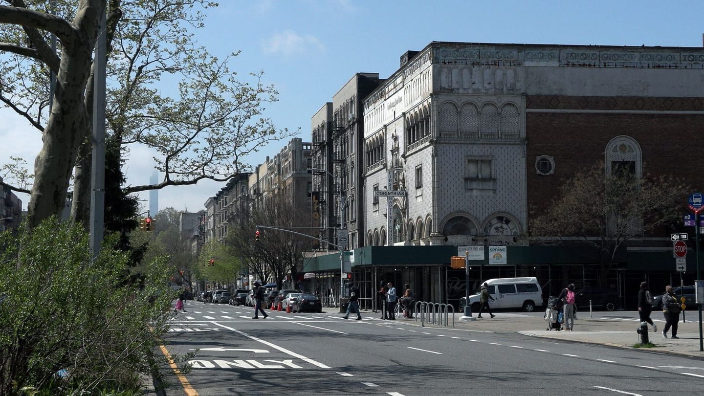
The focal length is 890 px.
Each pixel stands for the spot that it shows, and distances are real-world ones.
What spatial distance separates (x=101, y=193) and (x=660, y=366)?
36.7 ft

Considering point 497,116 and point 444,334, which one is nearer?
point 444,334

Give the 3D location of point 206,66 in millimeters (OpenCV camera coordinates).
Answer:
(-4396, -3968, 26969)

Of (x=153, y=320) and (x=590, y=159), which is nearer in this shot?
(x=153, y=320)

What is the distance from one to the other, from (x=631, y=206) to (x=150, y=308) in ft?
150

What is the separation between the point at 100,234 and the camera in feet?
50.5

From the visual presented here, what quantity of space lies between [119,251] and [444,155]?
45.3 meters

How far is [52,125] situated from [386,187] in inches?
1973

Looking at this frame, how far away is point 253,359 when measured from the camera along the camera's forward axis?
722 inches

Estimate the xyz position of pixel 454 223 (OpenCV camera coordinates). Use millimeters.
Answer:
(6457, 1587, 56250)

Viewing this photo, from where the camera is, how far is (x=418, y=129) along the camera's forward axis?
59.0 metres

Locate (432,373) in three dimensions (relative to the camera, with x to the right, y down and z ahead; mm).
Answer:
(1406, 3045, 15500)

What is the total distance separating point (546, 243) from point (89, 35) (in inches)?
1733

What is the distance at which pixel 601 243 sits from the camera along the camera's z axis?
55031 mm

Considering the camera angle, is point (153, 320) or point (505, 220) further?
point (505, 220)

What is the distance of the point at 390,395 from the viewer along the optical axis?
12.3m

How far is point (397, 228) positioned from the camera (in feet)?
208

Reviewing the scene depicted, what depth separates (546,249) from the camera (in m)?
54.3

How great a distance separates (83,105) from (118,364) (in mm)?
7008

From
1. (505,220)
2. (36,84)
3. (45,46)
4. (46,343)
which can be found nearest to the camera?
(46,343)

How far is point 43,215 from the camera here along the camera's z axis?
49.8ft

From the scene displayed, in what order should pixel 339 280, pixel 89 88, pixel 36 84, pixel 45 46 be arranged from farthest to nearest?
1. pixel 339 280
2. pixel 36 84
3. pixel 89 88
4. pixel 45 46

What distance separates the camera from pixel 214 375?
1505 centimetres
